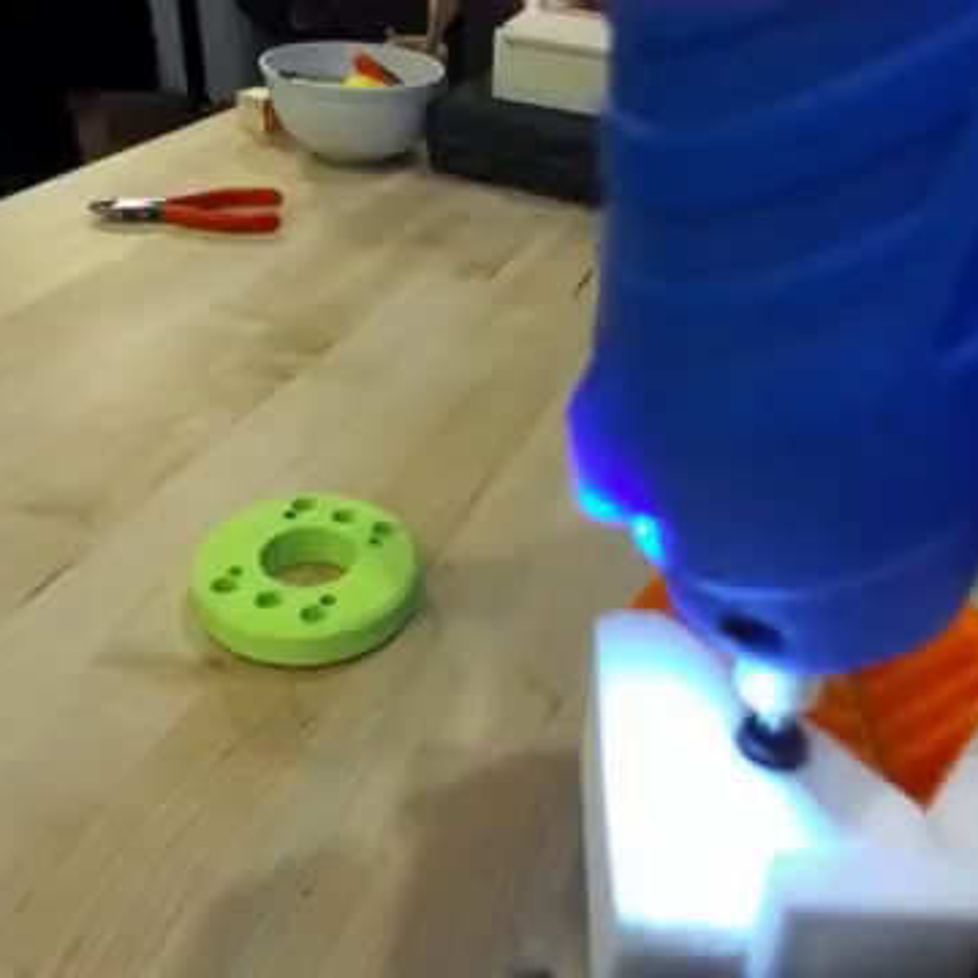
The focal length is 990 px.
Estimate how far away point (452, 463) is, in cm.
49.5
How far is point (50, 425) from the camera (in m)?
0.492
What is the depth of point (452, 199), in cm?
79.6
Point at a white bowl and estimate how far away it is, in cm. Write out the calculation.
Location: (354, 99)
Opposite edges: (273, 101), (430, 101)
Size in pixels = 430 - 273 = 157 px
True size ~ 12.6 cm
Depth = focal length * true size / size in pixels = 990 * 12.6 / 157 = 79.5 cm
